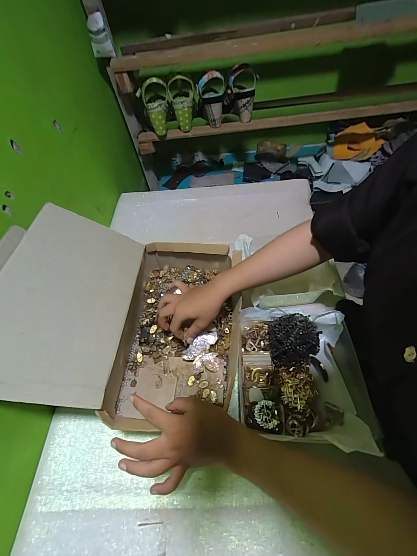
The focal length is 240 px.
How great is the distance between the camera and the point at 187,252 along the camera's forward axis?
514mm

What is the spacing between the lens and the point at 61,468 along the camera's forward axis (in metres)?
0.386

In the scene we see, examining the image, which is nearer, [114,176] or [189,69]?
[189,69]

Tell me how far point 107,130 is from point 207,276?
25.91 inches

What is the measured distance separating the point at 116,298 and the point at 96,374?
131 mm

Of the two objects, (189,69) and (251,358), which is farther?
(189,69)

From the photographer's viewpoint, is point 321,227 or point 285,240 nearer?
point 321,227

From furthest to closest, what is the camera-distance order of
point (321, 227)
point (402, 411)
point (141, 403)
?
point (402, 411), point (321, 227), point (141, 403)

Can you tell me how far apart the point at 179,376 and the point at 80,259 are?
28.1 centimetres

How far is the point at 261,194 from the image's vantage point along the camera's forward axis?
28.60 inches

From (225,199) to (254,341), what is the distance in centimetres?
46.4

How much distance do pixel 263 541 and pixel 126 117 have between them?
3.464ft

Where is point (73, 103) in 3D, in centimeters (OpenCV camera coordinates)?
(-42.1, -54.5, 73.6)

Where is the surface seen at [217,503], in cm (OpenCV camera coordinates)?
(1.4, 33.8, 35.4)

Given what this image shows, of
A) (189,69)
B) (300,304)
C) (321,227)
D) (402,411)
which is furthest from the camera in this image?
(189,69)

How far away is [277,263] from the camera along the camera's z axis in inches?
15.04

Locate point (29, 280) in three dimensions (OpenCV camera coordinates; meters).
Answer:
(-0.272, 0.004, 0.358)

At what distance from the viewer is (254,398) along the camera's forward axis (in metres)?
0.379

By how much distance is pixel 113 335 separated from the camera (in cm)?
39.3

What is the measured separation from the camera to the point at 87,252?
43.2 cm

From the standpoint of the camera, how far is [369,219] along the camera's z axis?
0.285m

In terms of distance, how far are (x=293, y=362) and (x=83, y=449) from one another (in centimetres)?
39.1

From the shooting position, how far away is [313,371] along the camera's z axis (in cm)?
44.0
